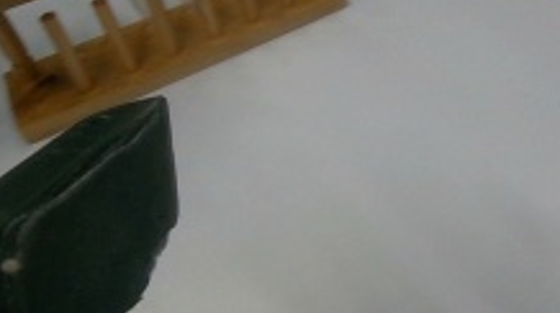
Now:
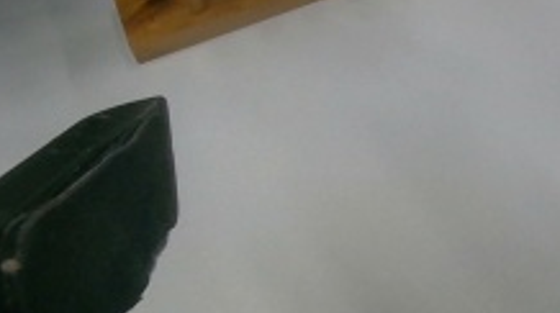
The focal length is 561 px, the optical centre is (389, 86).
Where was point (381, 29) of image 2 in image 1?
[261, 92]
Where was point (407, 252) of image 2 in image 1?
[270, 306]
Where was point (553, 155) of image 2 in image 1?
[408, 201]
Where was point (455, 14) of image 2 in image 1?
[331, 72]
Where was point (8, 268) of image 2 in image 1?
on the gripper
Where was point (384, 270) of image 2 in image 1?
out of view
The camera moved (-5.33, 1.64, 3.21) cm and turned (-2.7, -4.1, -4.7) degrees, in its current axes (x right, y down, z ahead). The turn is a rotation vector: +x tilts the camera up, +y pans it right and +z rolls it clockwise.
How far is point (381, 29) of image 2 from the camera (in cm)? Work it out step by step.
Match in image 1: (261, 92)
Lens distortion: small
Without the rotation = (261, 92) rotated by (2.7, 4.1, 4.7) degrees = (303, 57)
Parallax in x = 303 - 381 = -78 px
Pixels from centre = 303 - 389 = -86 px
Depth = (focal length · move right - pixels from centre · move ahead) / parallax = (561 · (-5.33) - (-86) · 3.21) / (-78) = (-2990.13 - (-276.06)) / (-78) = -2714.07 / (-78) = 34.8 cm
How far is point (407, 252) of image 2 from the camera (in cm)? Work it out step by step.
Match in image 1: (270, 306)
Lens distortion: small
Without the rotation = (270, 306) rotated by (2.7, 4.1, 4.7) degrees = (297, 265)
Parallax in x = 297 - 407 = -110 px
Pixels from centre = 297 - 389 = -92 px
Depth = (focal length · move right - pixels from centre · move ahead) / parallax = (561 · (-5.33) - (-92) · 3.21) / (-110) = (-2990.13 - (-295.32)) / (-110) = -2694.81 / (-110) = 24.5 cm
